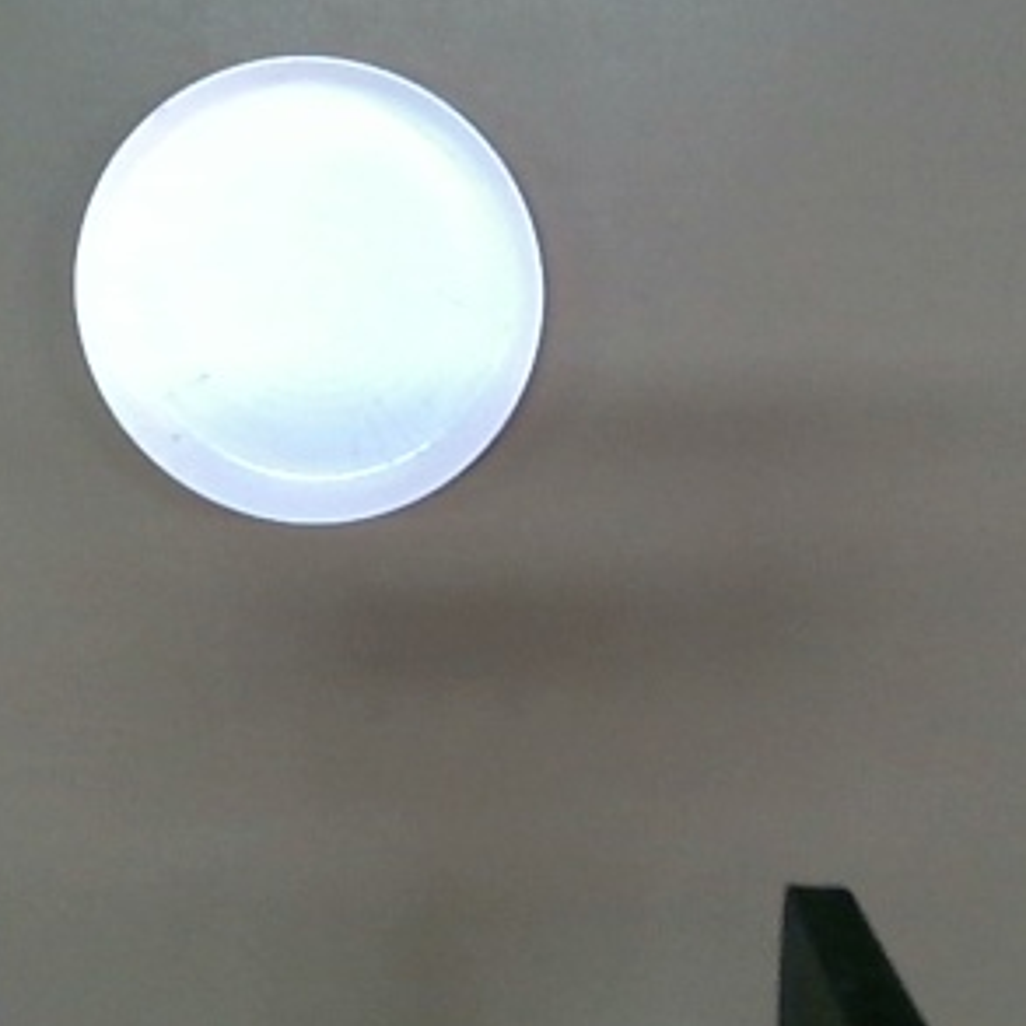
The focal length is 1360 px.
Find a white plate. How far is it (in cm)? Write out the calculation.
Position in the image: (309, 288)
Edges: (142, 123), (476, 457)
Apparent size = √((476 − 142)² + (457 − 123)²) = 472 px
True size ≈ 18.6 cm
Depth = focal length × true size / apparent size = 1360 × 18.6 / 472 = 53.6 cm
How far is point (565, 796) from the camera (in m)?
0.596
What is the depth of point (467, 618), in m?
0.580
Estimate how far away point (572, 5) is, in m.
0.530
